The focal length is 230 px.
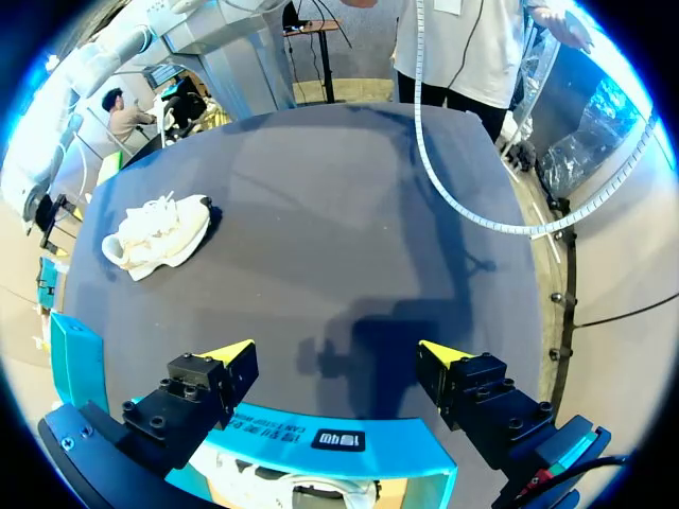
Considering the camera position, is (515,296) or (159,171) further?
(159,171)

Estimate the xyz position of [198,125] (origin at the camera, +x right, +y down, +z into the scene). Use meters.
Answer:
(-1.489, -1.436, 1.744)

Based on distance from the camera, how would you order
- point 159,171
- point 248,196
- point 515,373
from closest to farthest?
1. point 515,373
2. point 248,196
3. point 159,171

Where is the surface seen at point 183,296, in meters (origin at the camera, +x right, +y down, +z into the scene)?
(-0.285, 0.068, 0.338)

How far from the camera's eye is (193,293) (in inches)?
13.33

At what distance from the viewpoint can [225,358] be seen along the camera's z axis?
81mm

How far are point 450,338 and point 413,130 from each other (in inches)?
16.25

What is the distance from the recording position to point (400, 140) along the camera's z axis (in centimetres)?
40.1

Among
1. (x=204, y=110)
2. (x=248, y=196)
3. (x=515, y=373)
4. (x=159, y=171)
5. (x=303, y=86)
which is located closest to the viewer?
(x=515, y=373)

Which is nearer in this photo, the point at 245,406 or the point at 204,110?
the point at 245,406

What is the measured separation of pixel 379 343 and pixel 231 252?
0.909 ft

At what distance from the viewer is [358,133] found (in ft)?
1.371

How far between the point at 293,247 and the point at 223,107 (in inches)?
33.39

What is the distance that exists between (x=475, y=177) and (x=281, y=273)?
399mm

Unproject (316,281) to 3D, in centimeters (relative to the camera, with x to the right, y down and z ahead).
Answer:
(-3.1, 3.2, 32.4)

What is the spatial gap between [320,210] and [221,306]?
230 mm

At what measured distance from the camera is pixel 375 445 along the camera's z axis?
17.4 centimetres

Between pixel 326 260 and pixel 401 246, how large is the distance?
11.5 cm

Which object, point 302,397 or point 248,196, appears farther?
point 248,196

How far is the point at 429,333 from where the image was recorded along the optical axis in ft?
0.928

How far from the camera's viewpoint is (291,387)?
27.6 cm

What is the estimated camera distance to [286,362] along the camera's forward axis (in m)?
0.289

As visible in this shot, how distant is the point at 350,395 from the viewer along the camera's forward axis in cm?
26.6
